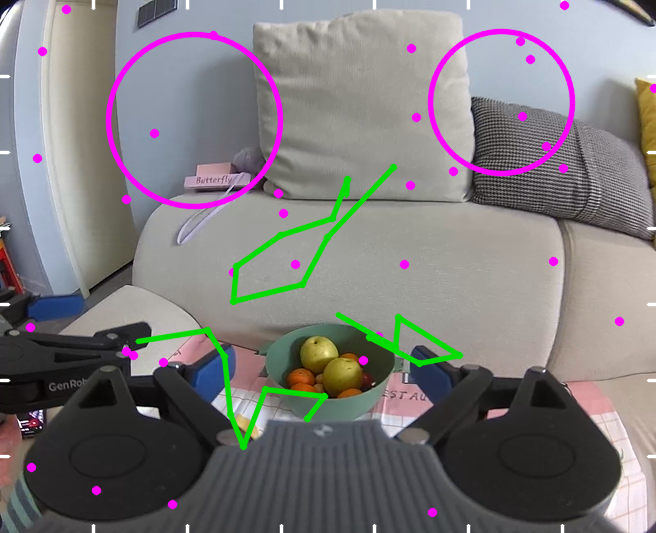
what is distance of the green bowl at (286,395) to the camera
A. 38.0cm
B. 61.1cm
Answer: A
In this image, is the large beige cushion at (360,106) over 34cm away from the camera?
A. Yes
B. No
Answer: A
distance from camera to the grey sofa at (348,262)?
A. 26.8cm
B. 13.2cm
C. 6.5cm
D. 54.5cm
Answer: D
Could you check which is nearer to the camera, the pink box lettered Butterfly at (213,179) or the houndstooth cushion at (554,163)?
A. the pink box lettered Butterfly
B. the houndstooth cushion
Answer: B
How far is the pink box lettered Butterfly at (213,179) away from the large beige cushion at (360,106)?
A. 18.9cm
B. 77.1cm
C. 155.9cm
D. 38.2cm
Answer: D
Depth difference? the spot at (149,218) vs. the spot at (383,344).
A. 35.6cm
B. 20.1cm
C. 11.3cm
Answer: B
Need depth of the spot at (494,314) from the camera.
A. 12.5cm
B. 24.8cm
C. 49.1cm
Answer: C
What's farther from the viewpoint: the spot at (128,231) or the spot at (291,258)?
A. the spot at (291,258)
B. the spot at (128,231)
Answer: B
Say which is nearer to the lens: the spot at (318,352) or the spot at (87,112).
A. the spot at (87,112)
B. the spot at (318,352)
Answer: B
